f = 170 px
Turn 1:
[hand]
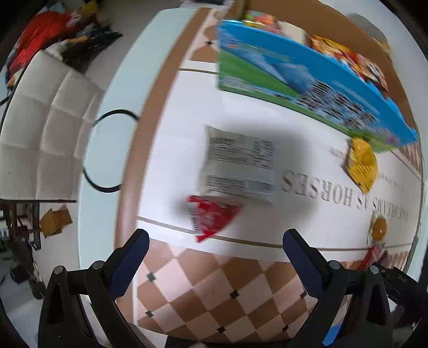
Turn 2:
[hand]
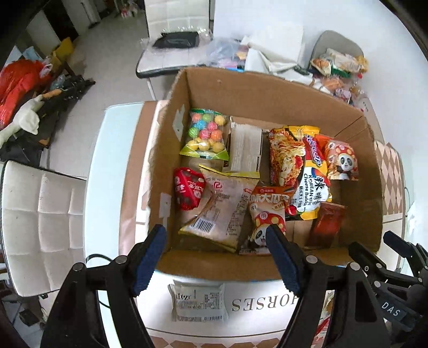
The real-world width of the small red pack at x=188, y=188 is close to 41 millimeters.
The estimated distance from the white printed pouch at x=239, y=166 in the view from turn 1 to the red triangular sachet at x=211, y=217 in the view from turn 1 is 71 millimeters.
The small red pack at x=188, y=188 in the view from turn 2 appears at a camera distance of 215 millimeters.
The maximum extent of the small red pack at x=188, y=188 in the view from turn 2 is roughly 59 millimeters.
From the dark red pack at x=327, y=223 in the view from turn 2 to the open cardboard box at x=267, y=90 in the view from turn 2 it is 236 millimeters.
